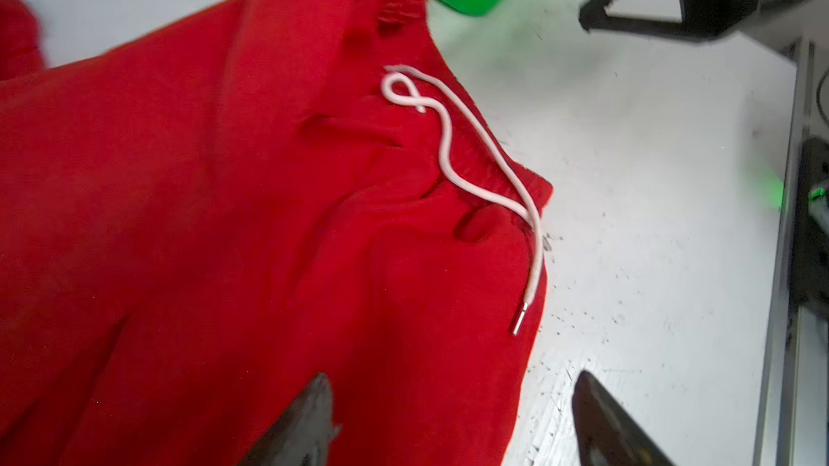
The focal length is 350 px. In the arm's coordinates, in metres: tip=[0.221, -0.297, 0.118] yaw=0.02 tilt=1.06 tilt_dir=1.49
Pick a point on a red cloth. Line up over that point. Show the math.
Red cloth: pixel (227, 272)
Going straight down, the gripper lands at: (414, 408)
Error right in the image ≈ -0.096 m
Error up in the image ≈ 0.055 m
Image right, in the arm's axes = (cos(yaw), sin(yaw)) = (cos(0.02), sin(0.02)) = (1.000, 0.020)
Image up, in the arm's axes = (-sin(yaw), cos(yaw)) = (-0.020, 1.000)
Move = error right × image right + error up × image up = -0.096 × (1.000, 0.020) + 0.055 × (-0.020, 1.000) = (-0.097, 0.053) m
Target = tip + move = (0.221, -0.297) + (-0.097, 0.053) = (0.124, -0.244) m
Distance to move = √((-0.097)² + 0.053²) = 0.111 m
Lined up to begin with (within 0.02 m)? 0.111 ≥ 0.02, so no
